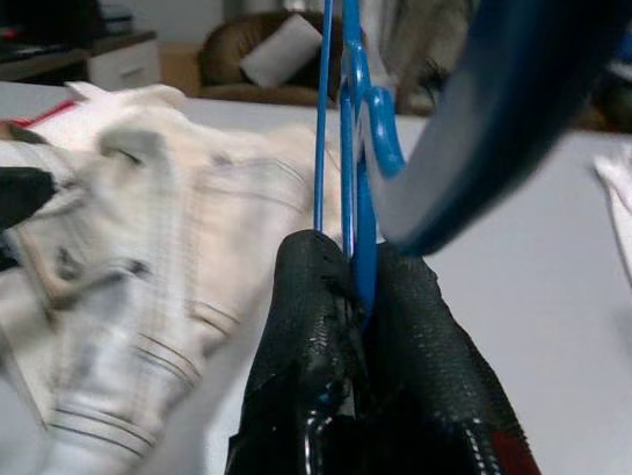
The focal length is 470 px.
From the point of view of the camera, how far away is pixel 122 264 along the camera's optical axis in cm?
23.8

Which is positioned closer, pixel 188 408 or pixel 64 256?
pixel 188 408

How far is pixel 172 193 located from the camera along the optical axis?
0.278m

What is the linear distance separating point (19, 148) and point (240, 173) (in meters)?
0.163

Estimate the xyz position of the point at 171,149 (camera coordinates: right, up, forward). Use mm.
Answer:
(-94, 57, 301)

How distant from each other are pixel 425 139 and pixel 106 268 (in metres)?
0.217

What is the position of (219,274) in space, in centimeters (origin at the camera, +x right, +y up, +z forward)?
(-5.5, -2.1, 26.7)

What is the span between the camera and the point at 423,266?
78mm

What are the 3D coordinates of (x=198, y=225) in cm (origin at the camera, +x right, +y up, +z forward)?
(-6.9, 0.7, 27.5)

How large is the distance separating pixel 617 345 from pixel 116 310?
29.2cm

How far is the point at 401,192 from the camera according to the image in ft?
0.207

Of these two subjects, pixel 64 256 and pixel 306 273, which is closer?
pixel 306 273

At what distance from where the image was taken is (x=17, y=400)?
26.6 centimetres

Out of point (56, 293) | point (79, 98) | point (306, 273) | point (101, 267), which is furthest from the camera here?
point (79, 98)

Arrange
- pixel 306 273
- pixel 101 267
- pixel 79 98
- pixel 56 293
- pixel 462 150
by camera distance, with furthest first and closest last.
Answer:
pixel 79 98, pixel 56 293, pixel 101 267, pixel 306 273, pixel 462 150

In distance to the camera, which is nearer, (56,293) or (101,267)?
(101,267)

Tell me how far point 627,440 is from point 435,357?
9.52 inches

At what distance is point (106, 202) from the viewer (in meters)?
0.265

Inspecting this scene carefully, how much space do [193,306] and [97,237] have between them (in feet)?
0.214

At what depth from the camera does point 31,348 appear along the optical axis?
28.7 cm

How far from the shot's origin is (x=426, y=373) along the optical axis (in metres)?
0.061

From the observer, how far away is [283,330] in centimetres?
6.5

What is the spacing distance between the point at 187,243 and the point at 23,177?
92 millimetres
